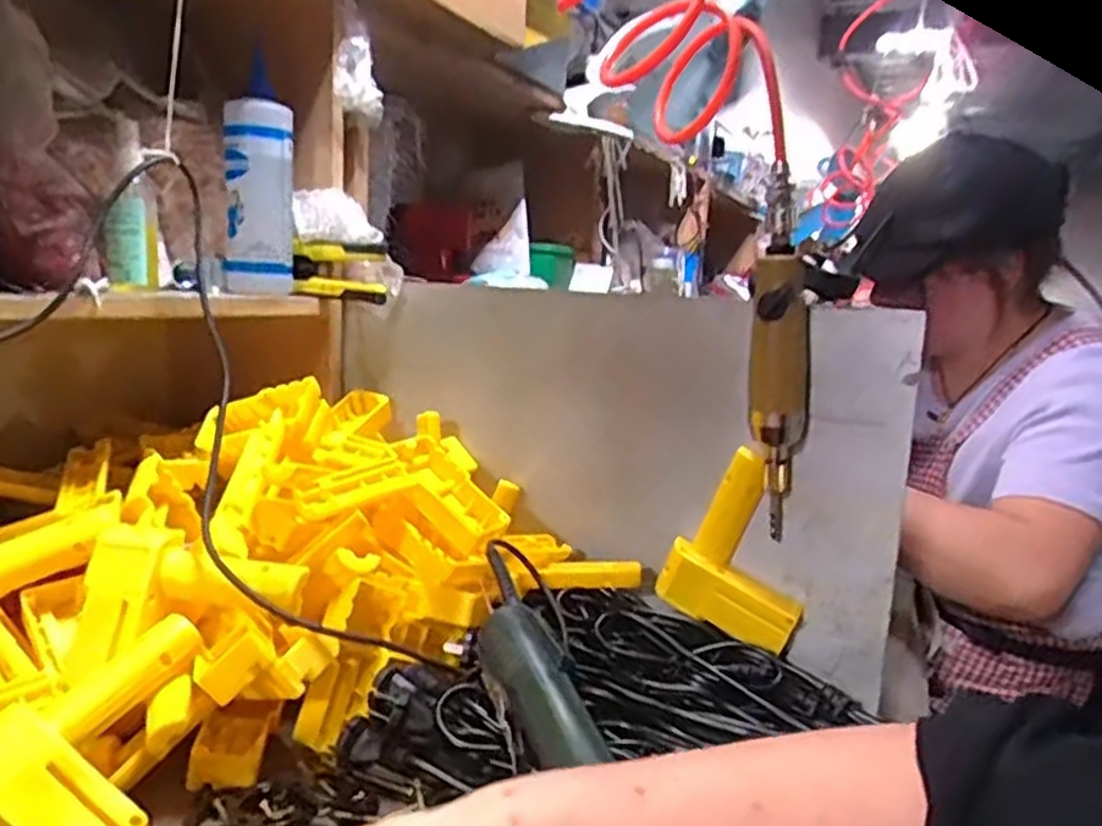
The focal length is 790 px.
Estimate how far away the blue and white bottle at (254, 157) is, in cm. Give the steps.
Opposite edges: (260, 51), (257, 293)
Actual span ≈ 22.8 cm
Apparent span = √((260 − 257)² + (293 − 51)²) = 242 px
Distance from the camera = focal length × actual span / apparent span = 790 × 22.8 / 242 = 74.4 cm
